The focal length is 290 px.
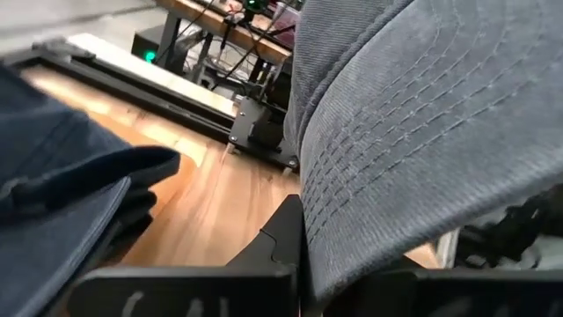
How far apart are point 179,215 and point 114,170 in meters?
0.127

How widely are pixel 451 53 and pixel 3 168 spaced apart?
270mm

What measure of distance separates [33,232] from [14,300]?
4.0cm

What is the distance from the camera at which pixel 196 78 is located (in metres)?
2.130

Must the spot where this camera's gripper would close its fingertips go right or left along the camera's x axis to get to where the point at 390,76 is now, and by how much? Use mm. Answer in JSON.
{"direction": "right", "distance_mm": 21}

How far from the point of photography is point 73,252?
0.540 ft

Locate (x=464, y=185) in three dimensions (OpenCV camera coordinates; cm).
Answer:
(3.6, 0.5, 5.7)

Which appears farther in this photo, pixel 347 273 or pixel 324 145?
pixel 324 145

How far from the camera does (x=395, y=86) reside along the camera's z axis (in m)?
0.079

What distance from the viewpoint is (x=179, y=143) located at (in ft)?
1.398

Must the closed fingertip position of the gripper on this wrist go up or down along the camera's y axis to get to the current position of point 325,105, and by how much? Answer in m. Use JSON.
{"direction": "up", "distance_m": 0.039}

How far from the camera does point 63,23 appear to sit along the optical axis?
7.761ft

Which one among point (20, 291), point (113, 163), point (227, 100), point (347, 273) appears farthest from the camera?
point (227, 100)

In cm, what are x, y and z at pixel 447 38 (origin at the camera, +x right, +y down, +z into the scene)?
(4.3, -3.3, 7.5)

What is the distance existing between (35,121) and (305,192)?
9.55 inches

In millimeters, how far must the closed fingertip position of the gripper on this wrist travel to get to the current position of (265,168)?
371

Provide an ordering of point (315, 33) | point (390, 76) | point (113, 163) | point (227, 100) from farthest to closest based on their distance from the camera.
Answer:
point (227, 100) → point (113, 163) → point (315, 33) → point (390, 76)

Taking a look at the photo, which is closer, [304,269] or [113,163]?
[304,269]

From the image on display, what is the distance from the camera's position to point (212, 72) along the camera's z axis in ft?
7.682

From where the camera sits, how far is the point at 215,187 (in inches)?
15.18

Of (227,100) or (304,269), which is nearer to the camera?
(304,269)

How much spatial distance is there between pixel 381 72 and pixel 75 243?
0.626 feet

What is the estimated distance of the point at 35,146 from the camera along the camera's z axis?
21.3 cm

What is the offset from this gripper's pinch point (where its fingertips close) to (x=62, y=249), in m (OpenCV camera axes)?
(-0.140, 0.033, 0.056)

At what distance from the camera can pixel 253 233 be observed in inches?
13.87

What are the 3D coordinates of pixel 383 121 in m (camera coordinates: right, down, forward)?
(0.027, -0.011, 0.077)

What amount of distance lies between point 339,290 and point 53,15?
3.280 metres
